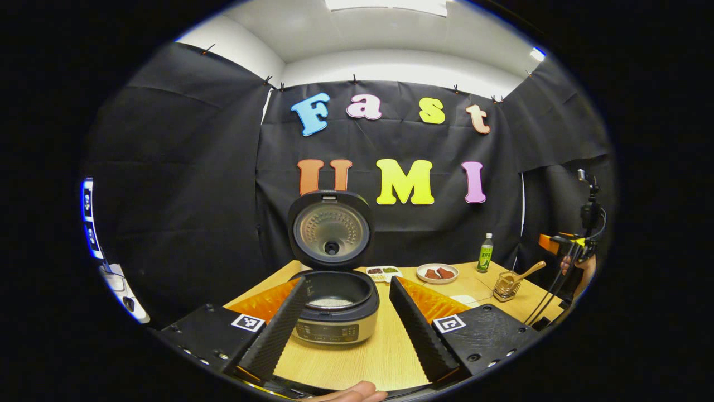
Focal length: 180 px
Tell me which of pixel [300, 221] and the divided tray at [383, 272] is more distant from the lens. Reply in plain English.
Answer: It would be the divided tray at [383, 272].
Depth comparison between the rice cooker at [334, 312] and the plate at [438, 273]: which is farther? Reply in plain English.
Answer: The more distant is the plate.
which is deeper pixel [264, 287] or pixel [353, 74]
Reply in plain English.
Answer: I think pixel [353, 74].
